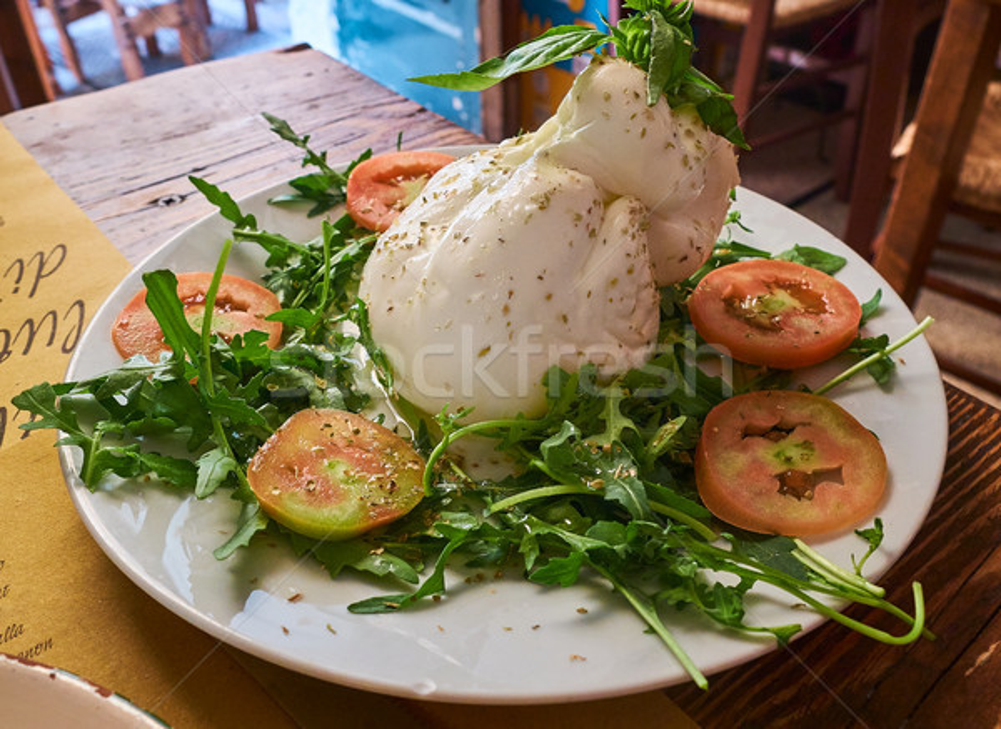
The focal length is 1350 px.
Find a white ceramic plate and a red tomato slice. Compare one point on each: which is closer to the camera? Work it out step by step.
White ceramic plate: at (489, 611), depth ≈ 36.5 cm
Red tomato slice: at (788, 464), depth ≈ 40.3 cm
Compare the depths: 36.5 < 40.3
Closer: white ceramic plate
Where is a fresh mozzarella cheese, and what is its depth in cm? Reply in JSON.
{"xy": [548, 251], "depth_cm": 42.8}
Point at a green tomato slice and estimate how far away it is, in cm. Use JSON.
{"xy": [336, 474], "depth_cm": 39.2}
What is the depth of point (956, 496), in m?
0.435
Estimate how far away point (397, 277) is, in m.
0.444
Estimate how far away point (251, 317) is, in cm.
47.2
